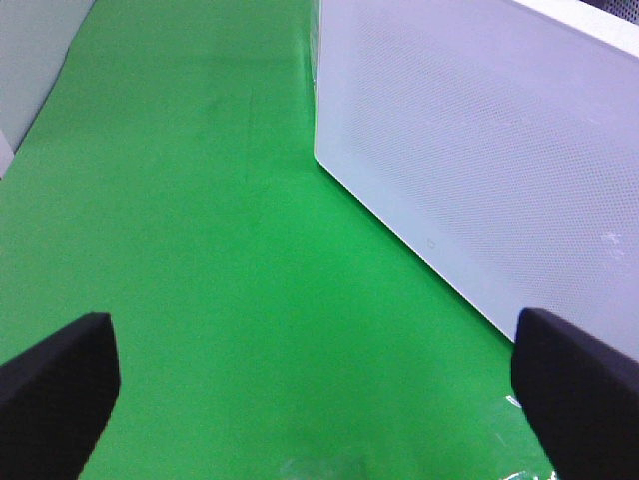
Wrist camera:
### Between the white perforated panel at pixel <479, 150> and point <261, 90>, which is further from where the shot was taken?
My answer is point <261, 90>.

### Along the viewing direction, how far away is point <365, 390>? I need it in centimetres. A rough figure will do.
Somewhere near 38 cm.

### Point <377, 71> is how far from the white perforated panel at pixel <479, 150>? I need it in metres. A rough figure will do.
Best guess: 0.11 m.

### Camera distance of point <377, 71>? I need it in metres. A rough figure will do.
0.40 m from the camera.

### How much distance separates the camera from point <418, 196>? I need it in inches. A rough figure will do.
Maybe 17 in.

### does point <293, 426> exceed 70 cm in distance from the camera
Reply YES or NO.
NO

